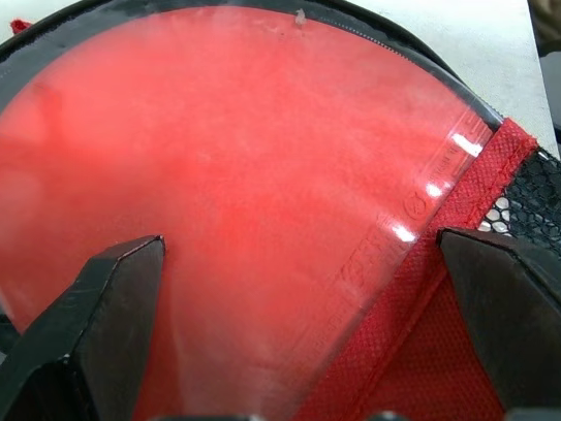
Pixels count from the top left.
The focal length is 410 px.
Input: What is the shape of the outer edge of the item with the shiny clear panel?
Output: Curved, like part of a circle
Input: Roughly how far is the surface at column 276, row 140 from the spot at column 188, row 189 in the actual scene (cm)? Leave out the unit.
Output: 3.2
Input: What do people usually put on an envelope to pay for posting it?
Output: A postage stamp
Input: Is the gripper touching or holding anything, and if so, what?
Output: It appears to be at a red item with a clear plastic panel and black trim, though a firm grip can't be confirmed.
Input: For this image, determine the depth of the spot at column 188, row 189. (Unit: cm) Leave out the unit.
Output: 11.7
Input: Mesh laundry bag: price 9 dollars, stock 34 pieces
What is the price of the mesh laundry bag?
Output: 9 dollars
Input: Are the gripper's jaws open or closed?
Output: The gripper is open, with its two dark fingers wide apart.
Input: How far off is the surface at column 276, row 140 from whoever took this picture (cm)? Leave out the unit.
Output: 12.8
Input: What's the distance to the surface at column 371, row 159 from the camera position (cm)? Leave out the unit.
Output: 12.5
